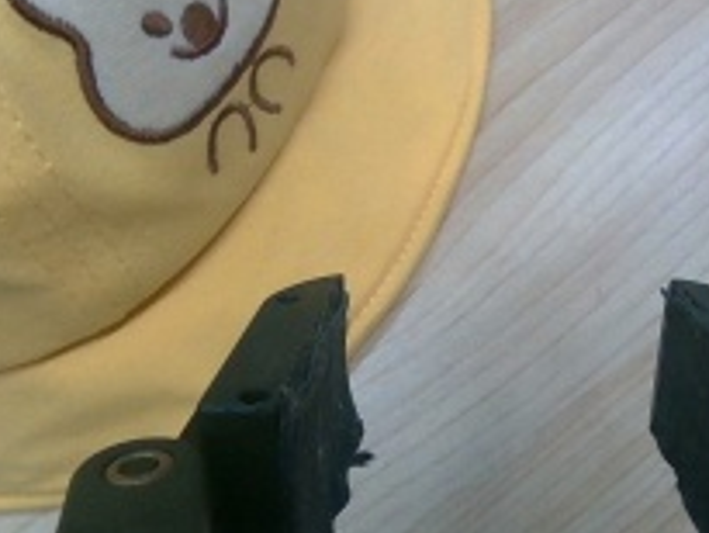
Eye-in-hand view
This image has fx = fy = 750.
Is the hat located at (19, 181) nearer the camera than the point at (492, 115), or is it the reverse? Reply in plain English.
I'd say the hat located at (19, 181).
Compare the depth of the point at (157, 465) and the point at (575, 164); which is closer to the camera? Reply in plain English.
It looks like the point at (157, 465) is nearer.
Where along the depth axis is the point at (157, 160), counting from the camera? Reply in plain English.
13.9 cm, roughly.
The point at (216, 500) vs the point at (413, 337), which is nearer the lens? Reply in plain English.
The point at (216, 500) is nearer.
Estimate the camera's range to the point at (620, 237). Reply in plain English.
I'd estimate 17.3 cm.
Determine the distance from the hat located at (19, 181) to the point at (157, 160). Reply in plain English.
Around 2.3 cm.
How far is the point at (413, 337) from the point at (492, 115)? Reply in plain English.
They're about 6.4 cm apart.
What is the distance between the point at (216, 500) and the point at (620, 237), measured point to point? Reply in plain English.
Approximately 12.8 cm.
